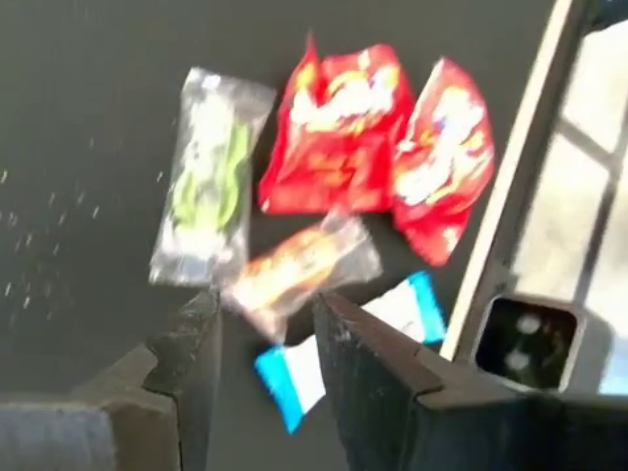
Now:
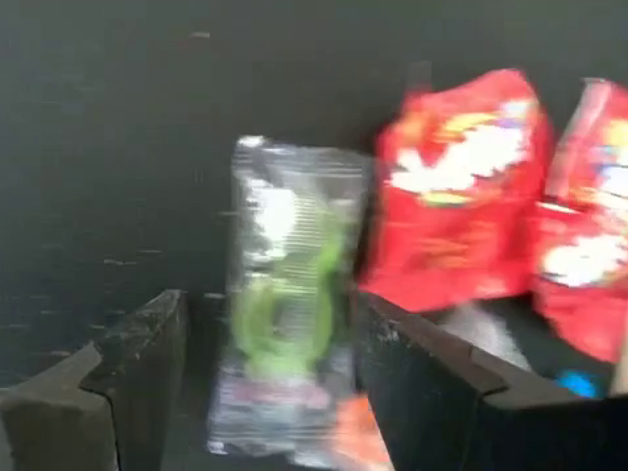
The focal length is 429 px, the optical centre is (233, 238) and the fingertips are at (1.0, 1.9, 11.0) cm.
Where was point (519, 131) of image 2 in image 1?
[387, 88]
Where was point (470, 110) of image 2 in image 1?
[354, 69]
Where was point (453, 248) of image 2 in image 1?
[331, 169]
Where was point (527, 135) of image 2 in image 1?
[391, 91]
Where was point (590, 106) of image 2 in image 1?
[437, 76]
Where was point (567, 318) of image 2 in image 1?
[414, 232]
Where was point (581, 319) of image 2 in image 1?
[424, 233]
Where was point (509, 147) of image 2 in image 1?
[379, 99]
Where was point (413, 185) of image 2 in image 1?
[306, 118]
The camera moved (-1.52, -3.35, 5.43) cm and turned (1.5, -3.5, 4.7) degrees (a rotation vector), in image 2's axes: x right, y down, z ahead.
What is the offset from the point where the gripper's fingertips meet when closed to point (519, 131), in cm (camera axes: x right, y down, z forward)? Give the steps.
Same point in image 1: (387, 88)
Lens distortion: small
Corrected for the turn = (387, 88) rotated by (-1.5, 3.5, -4.7) degrees = (403, 84)
Parallax in x = 403 - 519 = -116 px
Pixels from centre = 403 - 233 = 170 px
Depth = (focal length · move right - pixels from centre · move ahead) / parallax = (429 · (-1.52) - 170 · 5.43) / (-116) = (-652.08 - 923.1) / (-116) = -1575.18 / (-116) = 13.6 cm
Right of the camera = (x - centre x) · depth / focal length = (519 - 233) · 13.6 / 429 = 9.1 cm
Down from the camera = (y - centre y) · depth / focal length = (131 - 238) · 13.6 / 429 = -3.4 cm
From the fingertips = (right, down, depth) - fingertips = (9.1, -3.4, 13.6) - (1.0, 1.9, 11.0) = (8.1, -5.3, 2.6) cm
Between the fingers? no
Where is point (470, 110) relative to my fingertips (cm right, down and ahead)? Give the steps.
Same point in image 1: (354, 69)
Lens distortion: small
Corrected for the turn = (354, 69) rotated by (-1.5, 3.5, -4.7) degrees = (367, 68)
Parallax in x = 367 - 470 = -103 px
Pixels from centre = 367 - 233 = 134 px
Depth = (focal length · move right - pixels from centre · move ahead) / parallax = (429 · (-1.52) - 134 · 5.43) / (-103) = (-652.08 - 727.62) / (-103) = -1379.7 / (-103) = 13.4 cm
Right of the camera = (x - centre x) · depth / focal length = (470 - 233) · 13.4 / 429 = 7.4 cm
Down from the camera = (y - centre y) · depth / focal length = (110 - 238) · 13.4 / 429 = -4.0 cm
From the fingertips = (right, down, depth) - fingertips = (7.4, -4.0, 13.4) - (1.0, 1.9, 11.0) = (6.4, -5.9, 2.4) cm
Between the fingers? no
